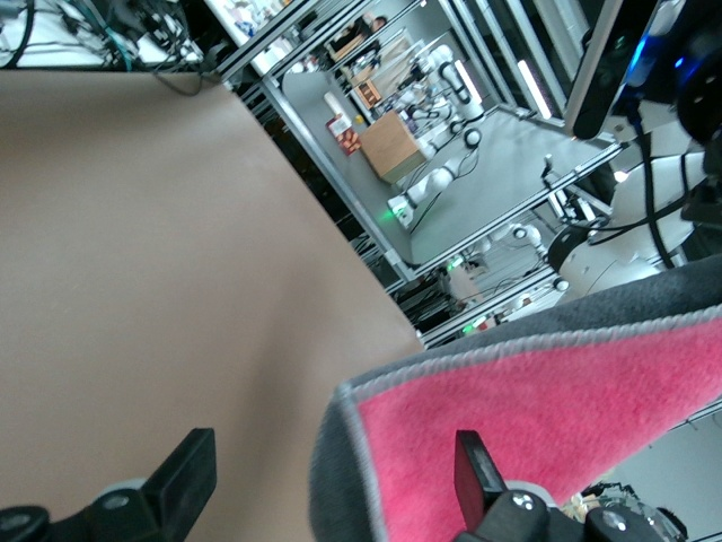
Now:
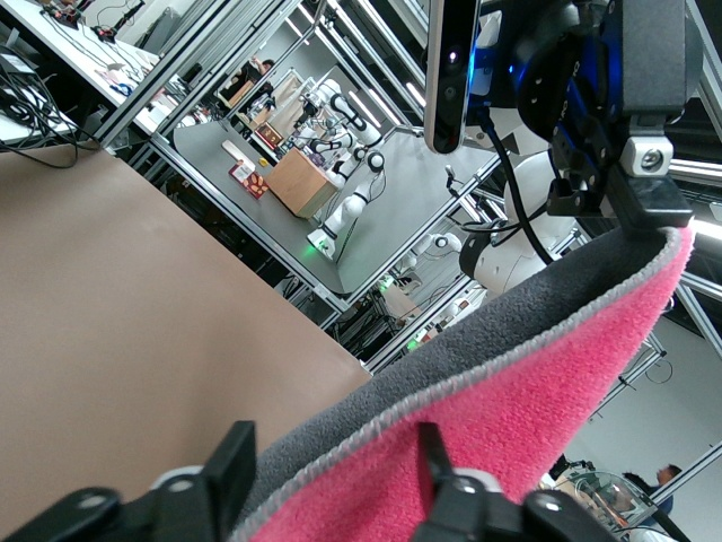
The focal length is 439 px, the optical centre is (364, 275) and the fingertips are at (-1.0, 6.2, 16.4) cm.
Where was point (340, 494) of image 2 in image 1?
[445, 405]
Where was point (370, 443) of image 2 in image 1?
[489, 364]
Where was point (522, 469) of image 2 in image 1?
[613, 441]
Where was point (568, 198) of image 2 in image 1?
[711, 206]
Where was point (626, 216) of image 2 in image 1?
out of view
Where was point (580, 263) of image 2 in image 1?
[717, 270]
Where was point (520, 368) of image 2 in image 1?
[641, 345]
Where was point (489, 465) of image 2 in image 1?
[581, 428]
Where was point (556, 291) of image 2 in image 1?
[686, 291]
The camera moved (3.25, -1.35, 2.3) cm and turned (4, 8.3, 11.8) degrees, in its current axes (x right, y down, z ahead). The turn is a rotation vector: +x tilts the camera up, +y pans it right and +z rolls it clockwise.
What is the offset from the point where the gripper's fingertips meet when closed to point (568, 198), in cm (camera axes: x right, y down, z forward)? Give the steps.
Match in image 1: (711, 206)
Lens distortion: small, but the shift is too small to rely on once the turn is undone
Estimated depth ≈ 28.0 cm
Right of the camera = (x - centre x) · depth / focal length = (568 - 364) · 28.0 / 439 = 13.0 cm
Down from the camera = (y - centre y) · depth / focal length = (198 - 275) · 28.0 / 439 = -4.9 cm
From the fingertips = (right, down, depth) - fingertips = (13.0, -4.9, 28.0) - (-1.0, 6.2, 16.4) = (14.0, -11.1, 11.6) cm
Between the fingers? no
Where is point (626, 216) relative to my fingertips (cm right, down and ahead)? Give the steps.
Match in image 1: out of view, so can't triangulate
Estimated depth ≈ 20.5 cm
Right of the camera ≈ 12.4 cm
Down from the camera ≈ -2.8 cm
From the fingertips = (right, down, depth) - fingertips = (12.4, -2.8, 20.5) - (-1.0, 6.2, 16.4) = (13.4, -9.0, 4.1) cm
Between the fingers? no
